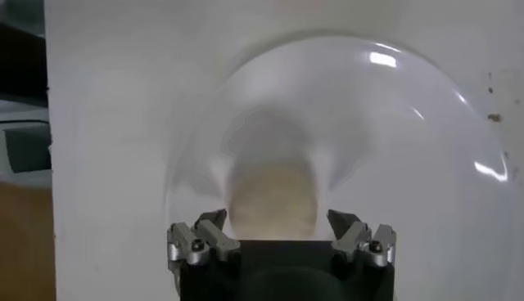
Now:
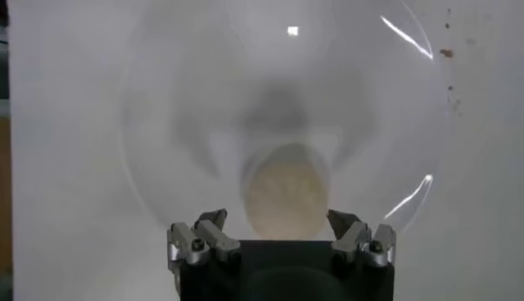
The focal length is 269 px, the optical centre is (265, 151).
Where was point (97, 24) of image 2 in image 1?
[137, 130]
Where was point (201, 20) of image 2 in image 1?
[243, 118]
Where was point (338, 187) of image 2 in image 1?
[404, 277]
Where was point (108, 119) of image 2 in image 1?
[154, 227]
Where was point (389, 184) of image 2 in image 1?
[460, 269]
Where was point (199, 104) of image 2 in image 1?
[248, 203]
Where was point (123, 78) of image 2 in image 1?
[166, 183]
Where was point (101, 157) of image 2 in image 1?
[149, 269]
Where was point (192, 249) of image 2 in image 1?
on the gripper
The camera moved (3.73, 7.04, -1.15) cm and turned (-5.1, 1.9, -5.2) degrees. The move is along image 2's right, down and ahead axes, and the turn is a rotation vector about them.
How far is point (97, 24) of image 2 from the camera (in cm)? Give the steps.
In image 1: (137, 130)
Lens distortion: small
With the camera's turn undone = (137, 130) rotated by (5.1, -1.9, 5.2) degrees = (128, 93)
Shift in y = 93 - 24 = 69 px
Pixels from centre = 93 - 151 = -58 px
Depth = (focal length * move down - pixels from centre * move ahead) / shift = (269 * 7.04 - (-58) * (-1.15)) / 69 = (1893.76 - 66.7) / 69 = 1827.06 / 69 = 26.5 cm
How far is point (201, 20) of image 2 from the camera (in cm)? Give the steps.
In image 1: (243, 118)
Lens distortion: small
With the camera's turn undone = (243, 118) rotated by (5.1, -1.9, 5.2) degrees = (238, 91)
Shift in y = 91 - 20 = 71 px
Pixels from centre = 91 - 151 = -60 px
Depth = (focal length * move down - pixels from centre * move ahead) / shift = (269 * 7.04 - (-60) * (-1.15)) / 71 = (1893.76 - 69) / 71 = 1824.76 / 71 = 25.7 cm
